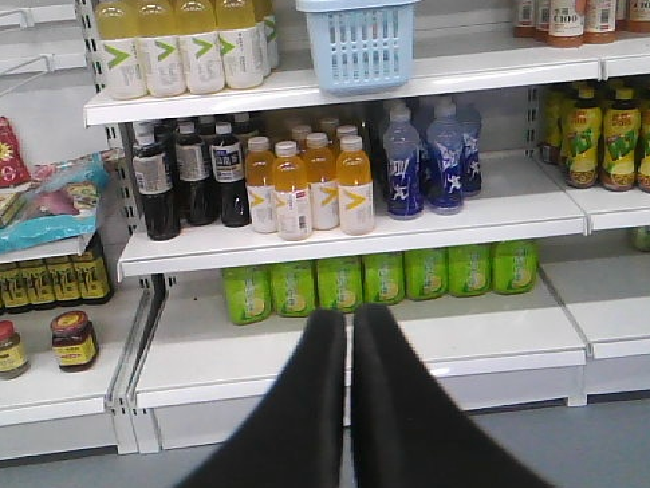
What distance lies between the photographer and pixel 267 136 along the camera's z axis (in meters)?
1.332

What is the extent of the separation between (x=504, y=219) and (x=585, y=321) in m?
0.308

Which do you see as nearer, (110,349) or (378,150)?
(378,150)

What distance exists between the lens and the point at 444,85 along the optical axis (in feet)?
3.390

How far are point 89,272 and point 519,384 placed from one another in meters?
0.997

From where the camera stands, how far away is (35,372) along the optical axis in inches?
55.30

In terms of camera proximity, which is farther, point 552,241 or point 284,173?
point 552,241

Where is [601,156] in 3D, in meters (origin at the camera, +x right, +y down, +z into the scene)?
(0.536, -0.170, 1.264)

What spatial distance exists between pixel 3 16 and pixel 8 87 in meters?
0.152

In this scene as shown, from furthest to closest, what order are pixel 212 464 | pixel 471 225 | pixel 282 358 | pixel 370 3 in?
1. pixel 282 358
2. pixel 471 225
3. pixel 370 3
4. pixel 212 464

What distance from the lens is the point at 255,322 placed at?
149.6 centimetres

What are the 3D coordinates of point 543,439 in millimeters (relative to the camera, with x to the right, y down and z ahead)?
(423, 376, 1313)

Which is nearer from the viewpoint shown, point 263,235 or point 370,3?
point 370,3

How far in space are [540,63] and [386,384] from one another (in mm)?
1069

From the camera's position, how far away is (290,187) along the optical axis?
1.216m

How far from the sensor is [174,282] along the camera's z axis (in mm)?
1659

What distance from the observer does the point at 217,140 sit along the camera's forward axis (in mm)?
1283

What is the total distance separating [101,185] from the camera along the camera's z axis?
139.2cm

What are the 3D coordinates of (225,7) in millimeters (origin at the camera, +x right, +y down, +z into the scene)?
(-165, -393, 1079)

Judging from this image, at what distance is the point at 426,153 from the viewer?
1.216 m

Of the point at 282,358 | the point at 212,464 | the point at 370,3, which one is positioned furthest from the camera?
the point at 282,358

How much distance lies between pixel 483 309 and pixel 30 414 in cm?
91.6

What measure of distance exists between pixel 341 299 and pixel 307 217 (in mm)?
202
